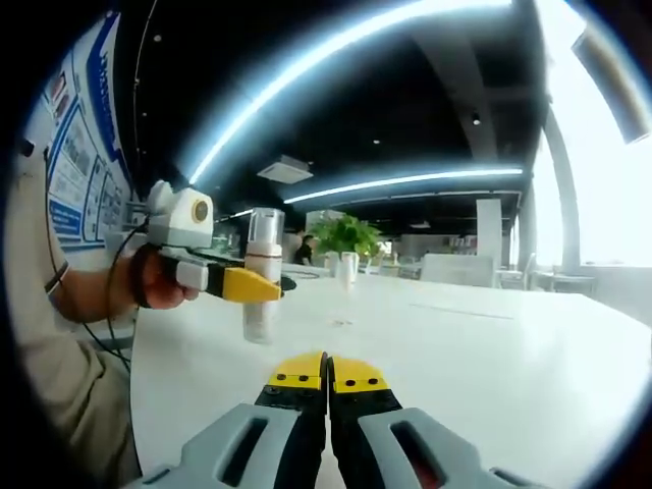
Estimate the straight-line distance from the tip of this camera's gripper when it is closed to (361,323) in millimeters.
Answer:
249

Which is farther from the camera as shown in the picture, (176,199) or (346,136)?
(346,136)

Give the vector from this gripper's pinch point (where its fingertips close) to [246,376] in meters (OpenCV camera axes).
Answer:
(-0.093, 0.060, 0.035)

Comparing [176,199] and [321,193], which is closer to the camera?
[176,199]

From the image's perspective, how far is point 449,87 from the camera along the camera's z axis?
1637mm

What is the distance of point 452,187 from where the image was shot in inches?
168.49

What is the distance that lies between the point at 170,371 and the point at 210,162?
4701 millimetres

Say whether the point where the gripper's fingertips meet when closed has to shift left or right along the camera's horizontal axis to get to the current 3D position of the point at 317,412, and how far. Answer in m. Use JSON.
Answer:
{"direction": "left", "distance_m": 0.017}

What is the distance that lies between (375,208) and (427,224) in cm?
146.4

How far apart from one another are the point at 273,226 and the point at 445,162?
3.953 m

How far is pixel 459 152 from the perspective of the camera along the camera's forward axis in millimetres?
2835

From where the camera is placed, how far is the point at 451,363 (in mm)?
200

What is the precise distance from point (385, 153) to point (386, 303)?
3355 mm

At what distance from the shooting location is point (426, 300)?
1.981 feet

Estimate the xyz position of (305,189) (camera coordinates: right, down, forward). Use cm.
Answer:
(-69.7, -144.7, 494.9)

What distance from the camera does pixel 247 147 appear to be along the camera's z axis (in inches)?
129.15

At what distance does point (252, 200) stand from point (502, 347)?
5905 mm

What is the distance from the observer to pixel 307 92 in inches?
82.47

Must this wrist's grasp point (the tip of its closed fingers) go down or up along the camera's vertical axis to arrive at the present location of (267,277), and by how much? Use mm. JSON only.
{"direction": "up", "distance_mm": 33}

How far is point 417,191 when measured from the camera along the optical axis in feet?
15.139

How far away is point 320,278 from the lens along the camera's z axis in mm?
985

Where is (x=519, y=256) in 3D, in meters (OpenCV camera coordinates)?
(4.306, 0.119, 3.689)

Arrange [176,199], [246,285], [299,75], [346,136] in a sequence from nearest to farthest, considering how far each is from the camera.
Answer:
[246,285] < [176,199] < [299,75] < [346,136]

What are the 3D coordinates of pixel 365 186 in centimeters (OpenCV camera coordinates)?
(65.4, -137.1, 445.1)

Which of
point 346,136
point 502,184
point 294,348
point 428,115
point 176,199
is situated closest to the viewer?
point 176,199

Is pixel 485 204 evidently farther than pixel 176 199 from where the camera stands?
Yes

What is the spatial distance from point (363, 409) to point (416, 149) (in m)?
3.657
